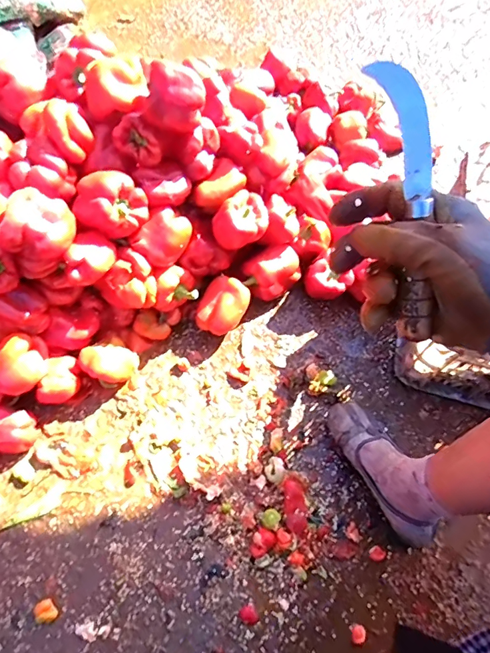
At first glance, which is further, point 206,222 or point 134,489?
point 206,222

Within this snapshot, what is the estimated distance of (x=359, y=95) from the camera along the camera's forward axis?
3.717 ft

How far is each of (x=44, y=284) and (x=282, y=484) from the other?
529mm

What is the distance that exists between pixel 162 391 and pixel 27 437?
0.234 meters

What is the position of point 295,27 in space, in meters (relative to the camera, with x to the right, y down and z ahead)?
(0.174, -1.022, 1.424)

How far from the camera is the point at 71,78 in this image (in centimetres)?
71.4

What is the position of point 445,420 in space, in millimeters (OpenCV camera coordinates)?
(364, 172, 760)

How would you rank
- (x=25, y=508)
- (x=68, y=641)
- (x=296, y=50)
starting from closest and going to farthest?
(x=68, y=641)
(x=25, y=508)
(x=296, y=50)

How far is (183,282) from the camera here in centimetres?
78.3

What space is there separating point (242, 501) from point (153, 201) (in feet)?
1.736

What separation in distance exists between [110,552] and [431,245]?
2.173ft

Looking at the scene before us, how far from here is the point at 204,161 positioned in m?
0.756

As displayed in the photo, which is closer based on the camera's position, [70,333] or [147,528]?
[147,528]

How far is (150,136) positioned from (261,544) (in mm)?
669

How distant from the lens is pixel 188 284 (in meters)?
0.790

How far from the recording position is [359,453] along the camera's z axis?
2.236 ft

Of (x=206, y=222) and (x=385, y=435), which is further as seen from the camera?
(x=206, y=222)

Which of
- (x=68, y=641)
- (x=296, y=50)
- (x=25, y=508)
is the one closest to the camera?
(x=68, y=641)

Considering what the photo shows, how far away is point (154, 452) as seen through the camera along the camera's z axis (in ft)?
2.382

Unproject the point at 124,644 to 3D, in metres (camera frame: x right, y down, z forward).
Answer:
(-0.174, 0.460, 0.604)

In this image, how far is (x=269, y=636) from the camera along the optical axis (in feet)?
2.003

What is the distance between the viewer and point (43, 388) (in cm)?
71.6

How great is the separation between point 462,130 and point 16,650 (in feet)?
5.072
